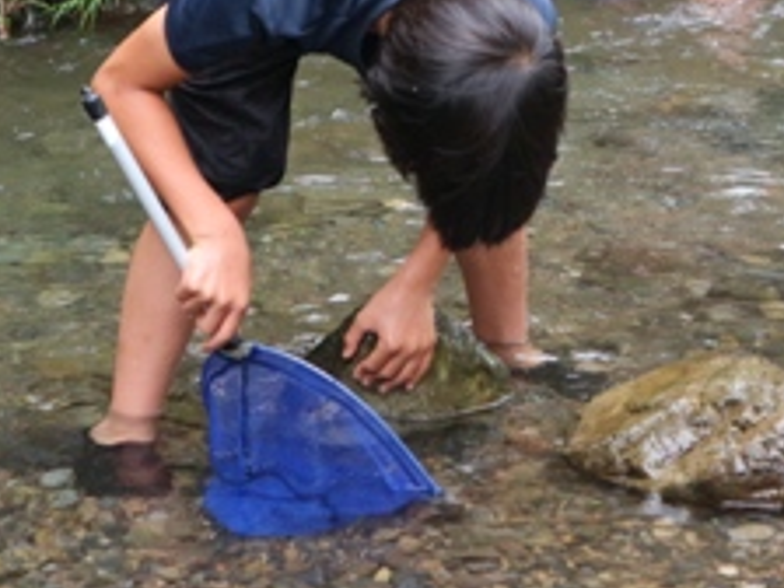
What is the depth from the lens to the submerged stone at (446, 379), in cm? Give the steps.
Edges: (350, 312), (482, 412)
Actual size parallel to the image plane ~ 26.7 cm
Size in pixels = sqrt((482 - 350)**2 + (412 - 312)**2) = 166 px
Focal length ~ 2020 px
Depth = focal length * actual size / size in pixels = 2020 * 26.7 / 166 = 324.9 cm
